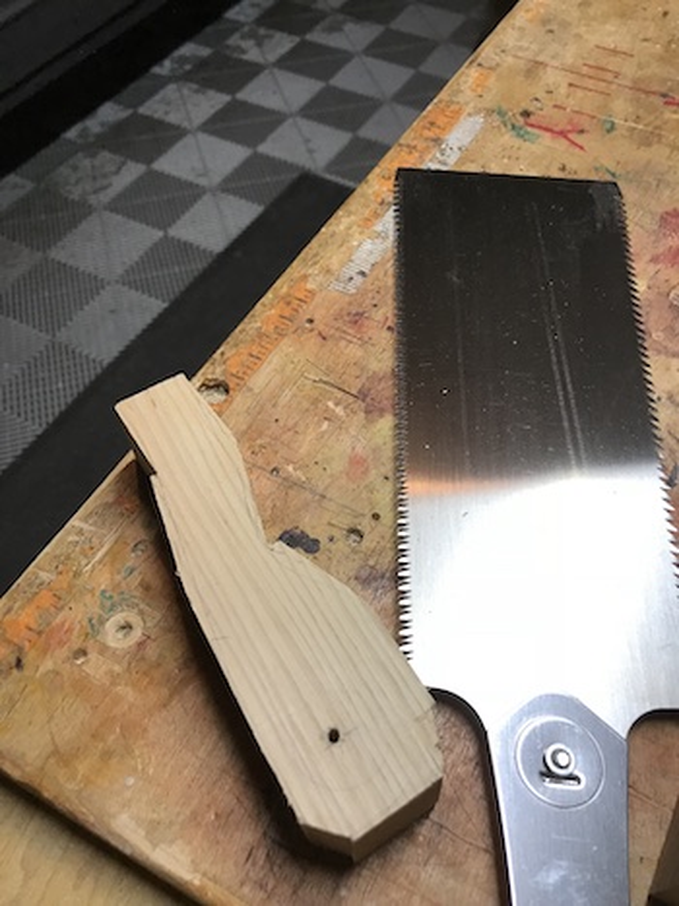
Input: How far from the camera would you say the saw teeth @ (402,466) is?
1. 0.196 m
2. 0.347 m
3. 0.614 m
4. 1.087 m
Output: 3. 0.614 m
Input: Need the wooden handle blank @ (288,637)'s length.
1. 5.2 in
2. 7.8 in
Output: 2. 7.8 in
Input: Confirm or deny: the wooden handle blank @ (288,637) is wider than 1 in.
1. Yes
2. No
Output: 1. Yes
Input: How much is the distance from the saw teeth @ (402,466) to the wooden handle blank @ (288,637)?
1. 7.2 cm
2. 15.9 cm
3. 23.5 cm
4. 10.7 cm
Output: 4. 10.7 cm
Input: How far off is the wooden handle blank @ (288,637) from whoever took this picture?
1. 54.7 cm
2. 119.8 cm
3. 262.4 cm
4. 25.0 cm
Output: 1. 54.7 cm
